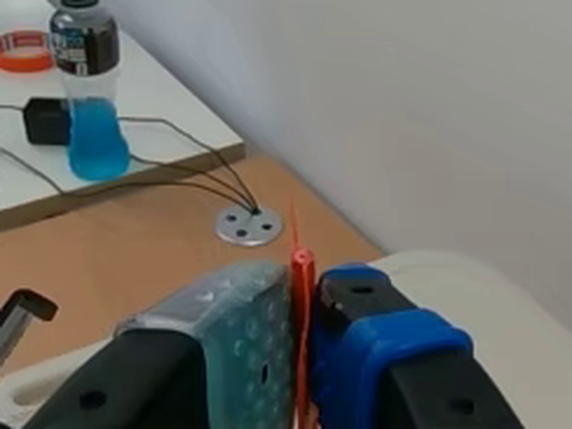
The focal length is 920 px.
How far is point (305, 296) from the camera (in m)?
0.127
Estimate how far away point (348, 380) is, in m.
0.109
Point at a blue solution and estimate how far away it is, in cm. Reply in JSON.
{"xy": [94, 141], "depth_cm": 104.1}
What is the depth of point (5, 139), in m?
1.095
